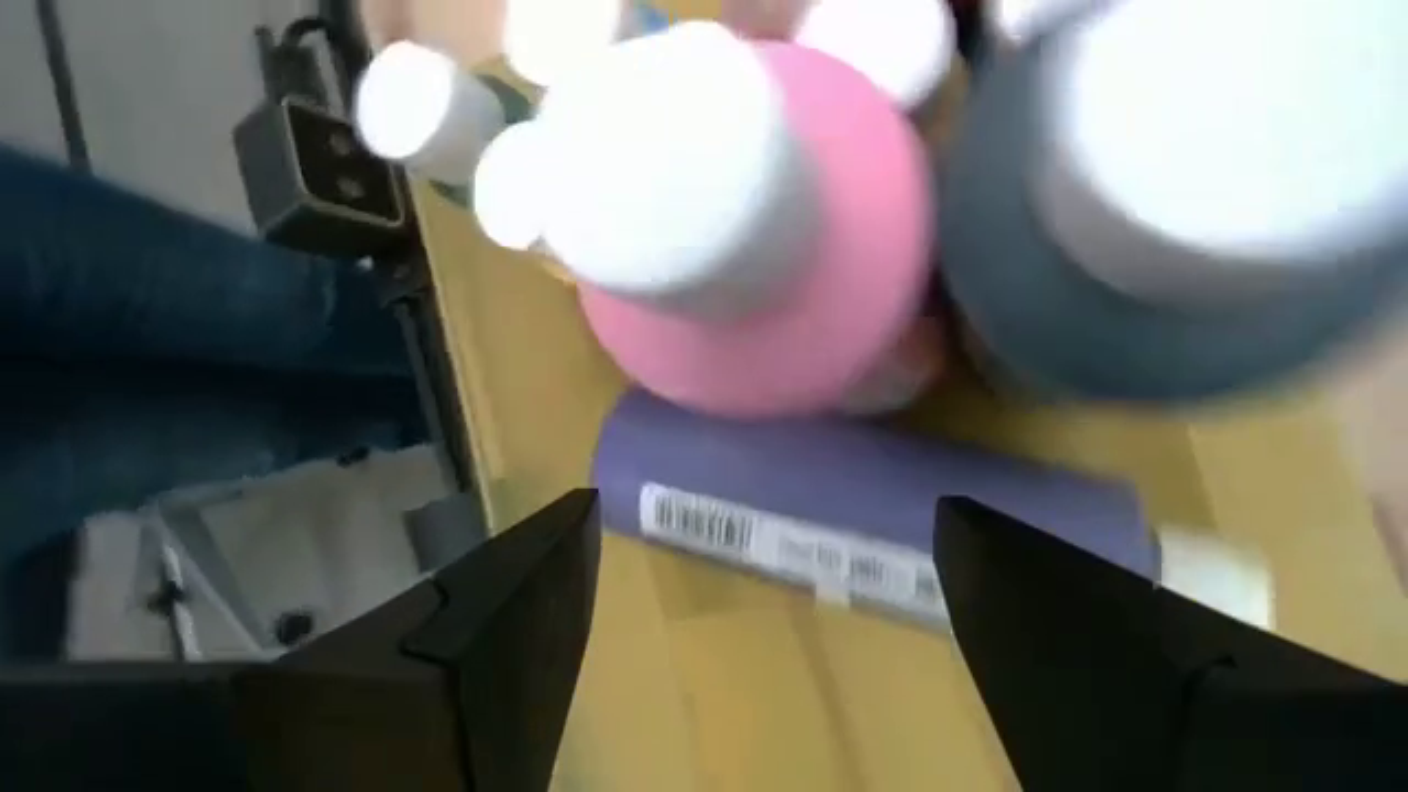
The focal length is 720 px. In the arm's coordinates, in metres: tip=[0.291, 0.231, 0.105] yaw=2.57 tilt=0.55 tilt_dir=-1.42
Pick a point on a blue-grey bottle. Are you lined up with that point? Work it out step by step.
Blue-grey bottle: pixel (1167, 221)
Where the gripper would land: (853, 485)
Offset right in the picture ≈ 0.047 m
Offset up in the picture ≈ 0.034 m
Picture right, in the arm's axes = (cos(yaw), sin(yaw)) = (cos(2.57), sin(2.57)) = (-0.841, 0.541)
Picture up, in the arm's axes = (-sin(yaw), cos(yaw)) = (-0.541, -0.841)
Move = offset right * picture right + offset up * picture up = 0.047 * (-0.841, 0.541) + 0.034 * (-0.541, -0.841) = (-0.058, -0.003) m
Goal = tip + move = (0.291, 0.231) + (-0.058, -0.003) = (0.233, 0.228) m
Length of the move = sqrt((-0.058)^2 + (-0.003)^2) = 0.058 m
Lined up (within 0.02 m)? 0.058 >= 0.02, so no
